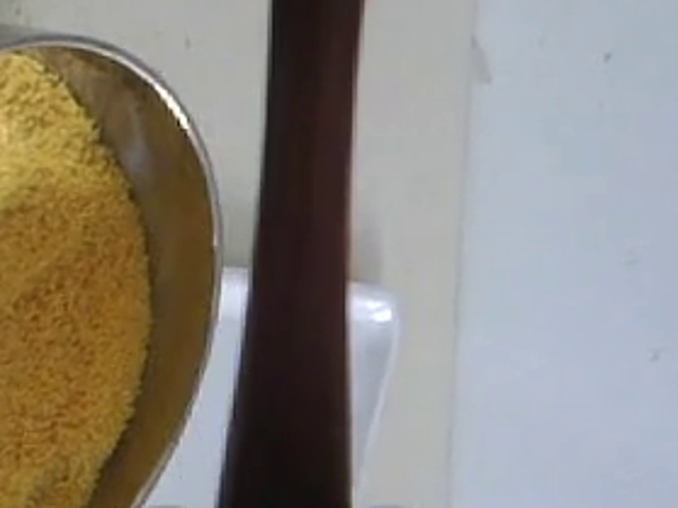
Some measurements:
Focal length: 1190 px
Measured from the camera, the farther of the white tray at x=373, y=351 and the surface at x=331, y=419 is the white tray at x=373, y=351.
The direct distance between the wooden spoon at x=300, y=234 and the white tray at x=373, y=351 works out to forty-six centimetres.
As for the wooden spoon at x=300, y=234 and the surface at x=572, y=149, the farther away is the surface at x=572, y=149.
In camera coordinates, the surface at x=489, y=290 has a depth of sixty-three centimetres.
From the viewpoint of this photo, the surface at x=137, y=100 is twenty-nine centimetres away.
